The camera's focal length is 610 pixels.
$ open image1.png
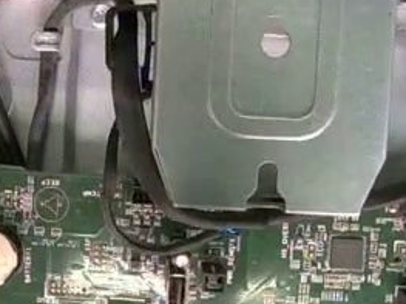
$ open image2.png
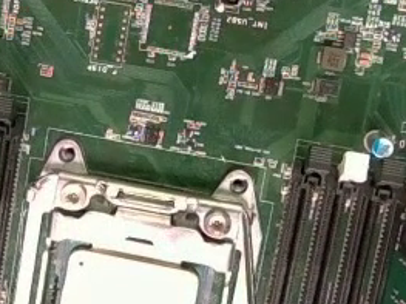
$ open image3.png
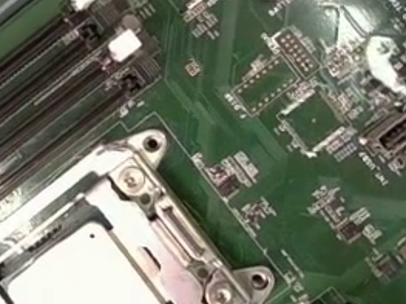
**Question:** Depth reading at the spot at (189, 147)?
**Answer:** roughly 203 millimeters

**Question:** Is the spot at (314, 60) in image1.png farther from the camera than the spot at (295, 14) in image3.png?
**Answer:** no

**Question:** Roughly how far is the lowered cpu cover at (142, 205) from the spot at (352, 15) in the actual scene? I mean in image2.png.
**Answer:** roughly 87 millimeters

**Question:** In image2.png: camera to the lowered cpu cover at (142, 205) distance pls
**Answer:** roughly 194 millimeters

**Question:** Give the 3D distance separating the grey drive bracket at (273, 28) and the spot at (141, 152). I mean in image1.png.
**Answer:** roughly 39 millimeters

